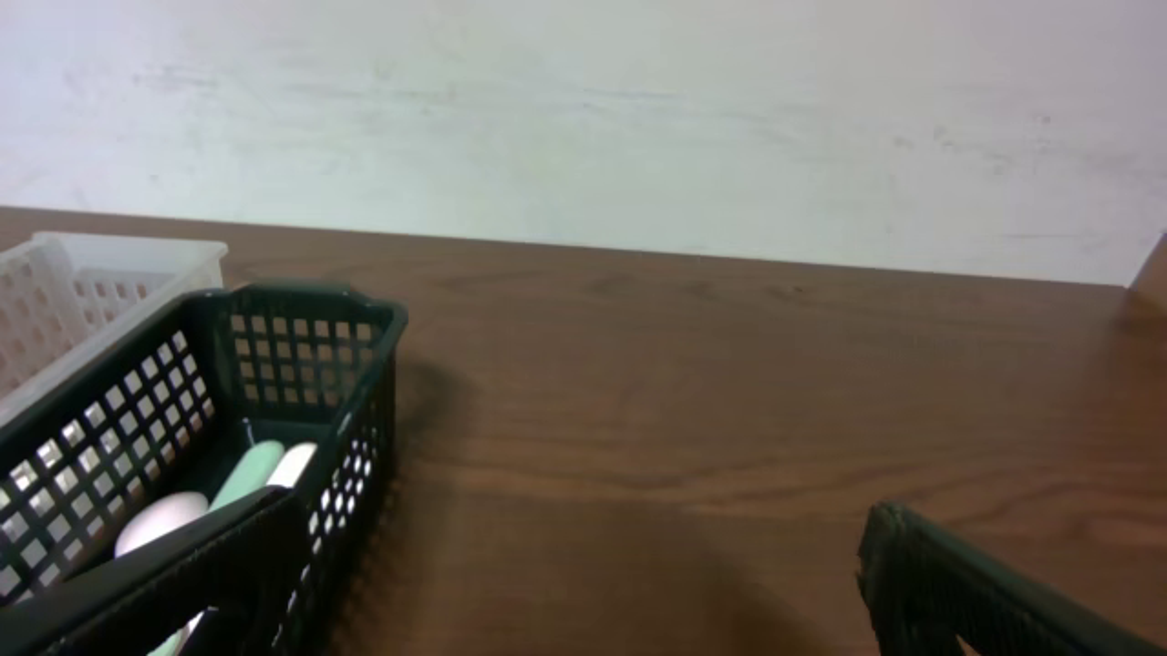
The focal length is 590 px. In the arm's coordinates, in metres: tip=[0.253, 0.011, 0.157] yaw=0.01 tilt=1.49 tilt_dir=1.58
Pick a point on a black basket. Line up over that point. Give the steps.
Black basket: at (237, 438)
Where the gripper would land: below the image
Gap right in the image ≈ -0.203 m
Gap up in the image ≈ 0.205 m
Image right, in the arm's axes = (cos(yaw), sin(yaw)) = (cos(0.01), sin(0.01)) = (1.000, 0.010)
Image up, in the arm's axes = (-sin(yaw), cos(yaw)) = (-0.010, 1.000)
Move = gap right · image right + gap up · image up = -0.203 · (1.000, 0.010) + 0.205 · (-0.010, 1.000) = (-0.205, 0.203) m
Goal = tip + move = (0.253, 0.011) + (-0.205, 0.203) = (0.048, 0.214) m
Length of the move = √((-0.205)² + 0.203²) = 0.289 m
Lined up before moving (within 0.02 m)? 0.289 ≥ 0.02, so no
